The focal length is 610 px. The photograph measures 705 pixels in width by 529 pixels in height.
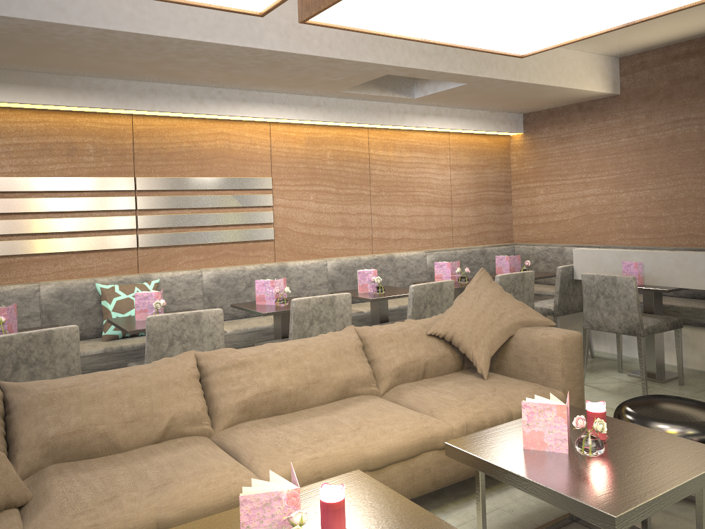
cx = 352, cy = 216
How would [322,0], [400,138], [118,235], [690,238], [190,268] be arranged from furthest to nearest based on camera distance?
1. [400,138]
2. [690,238]
3. [190,268]
4. [118,235]
5. [322,0]

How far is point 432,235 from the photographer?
583cm

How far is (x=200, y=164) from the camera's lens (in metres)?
4.60

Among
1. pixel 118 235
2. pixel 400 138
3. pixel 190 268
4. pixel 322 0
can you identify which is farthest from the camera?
pixel 400 138

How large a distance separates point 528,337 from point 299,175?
8.68ft

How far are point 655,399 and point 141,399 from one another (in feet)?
6.47

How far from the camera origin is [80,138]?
4.14 metres

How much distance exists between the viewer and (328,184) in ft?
17.1

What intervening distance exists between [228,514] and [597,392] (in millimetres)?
3017

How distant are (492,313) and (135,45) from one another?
2.36 meters

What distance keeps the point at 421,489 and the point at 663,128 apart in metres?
3.99

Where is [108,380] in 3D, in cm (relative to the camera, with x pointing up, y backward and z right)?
(-60, -223, -89)

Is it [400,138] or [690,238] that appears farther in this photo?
[400,138]

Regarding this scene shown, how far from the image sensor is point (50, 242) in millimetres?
4014

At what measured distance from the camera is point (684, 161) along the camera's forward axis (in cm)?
491

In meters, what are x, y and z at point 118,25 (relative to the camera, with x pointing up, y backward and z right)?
(0.96, -3.05, -1.17)

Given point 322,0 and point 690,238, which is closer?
point 322,0

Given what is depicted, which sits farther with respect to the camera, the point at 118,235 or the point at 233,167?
the point at 233,167

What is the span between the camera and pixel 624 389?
13.1 feet

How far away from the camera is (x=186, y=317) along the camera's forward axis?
119 inches

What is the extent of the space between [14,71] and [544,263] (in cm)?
469

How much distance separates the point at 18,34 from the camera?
10.0 feet

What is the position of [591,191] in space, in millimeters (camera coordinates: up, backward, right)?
(236, -5640, 2210)
